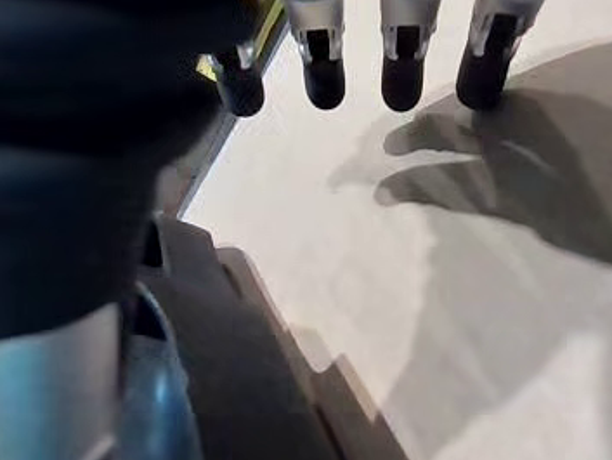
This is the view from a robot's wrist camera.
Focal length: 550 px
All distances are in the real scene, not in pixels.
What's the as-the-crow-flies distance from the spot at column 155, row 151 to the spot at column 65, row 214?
1.1 centimeters.

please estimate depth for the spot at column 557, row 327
12.2 centimeters.

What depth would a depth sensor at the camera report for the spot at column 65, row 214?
5.6 centimeters.

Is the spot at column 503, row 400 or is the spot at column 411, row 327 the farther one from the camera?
The spot at column 411, row 327.

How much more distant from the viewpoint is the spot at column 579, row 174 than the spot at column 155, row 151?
6.8 centimeters.

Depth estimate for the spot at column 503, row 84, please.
15.0 centimeters.

